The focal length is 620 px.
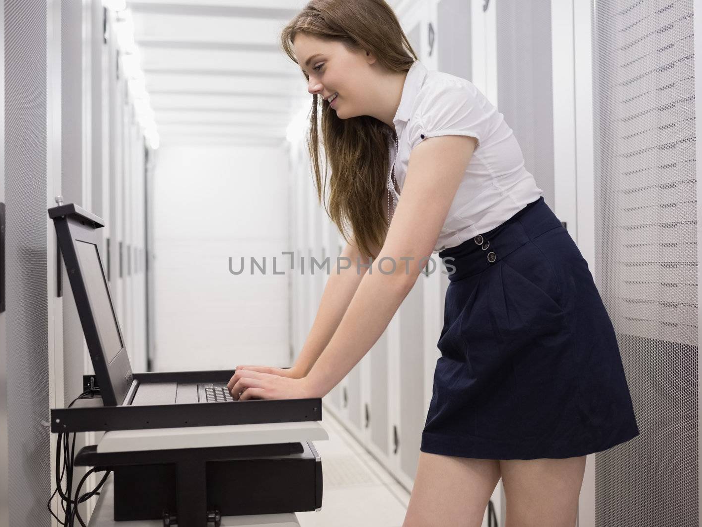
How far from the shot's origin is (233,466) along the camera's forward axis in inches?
43.8

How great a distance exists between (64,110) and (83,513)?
1.27 m

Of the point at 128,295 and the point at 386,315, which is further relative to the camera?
the point at 128,295

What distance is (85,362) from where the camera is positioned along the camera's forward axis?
7.05 ft

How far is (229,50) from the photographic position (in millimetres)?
4279

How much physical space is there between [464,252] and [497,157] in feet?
0.59

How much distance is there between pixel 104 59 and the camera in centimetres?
285

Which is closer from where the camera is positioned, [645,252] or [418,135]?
[418,135]

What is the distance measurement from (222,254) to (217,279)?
32 cm

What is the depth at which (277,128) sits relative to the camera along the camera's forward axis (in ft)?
23.2

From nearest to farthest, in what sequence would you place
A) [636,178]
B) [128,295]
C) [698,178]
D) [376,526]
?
[698,178], [636,178], [376,526], [128,295]

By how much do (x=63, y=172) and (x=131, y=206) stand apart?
3.08 m

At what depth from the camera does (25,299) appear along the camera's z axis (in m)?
1.30

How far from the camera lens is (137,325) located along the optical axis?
4.67 meters

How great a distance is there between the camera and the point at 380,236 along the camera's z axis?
1.37 meters

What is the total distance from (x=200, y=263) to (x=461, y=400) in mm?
6892

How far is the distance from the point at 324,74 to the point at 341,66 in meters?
0.04

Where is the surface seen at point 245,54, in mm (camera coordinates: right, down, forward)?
(-763, -1510, 4468)

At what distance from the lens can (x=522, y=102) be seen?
210cm

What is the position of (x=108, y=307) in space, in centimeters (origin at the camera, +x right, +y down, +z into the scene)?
(-55, 10, 139)

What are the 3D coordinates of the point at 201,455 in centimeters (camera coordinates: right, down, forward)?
(-25, 32, 104)

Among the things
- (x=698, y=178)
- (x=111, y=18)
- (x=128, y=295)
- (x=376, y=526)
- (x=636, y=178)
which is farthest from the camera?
(x=128, y=295)

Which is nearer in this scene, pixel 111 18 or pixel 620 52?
pixel 620 52
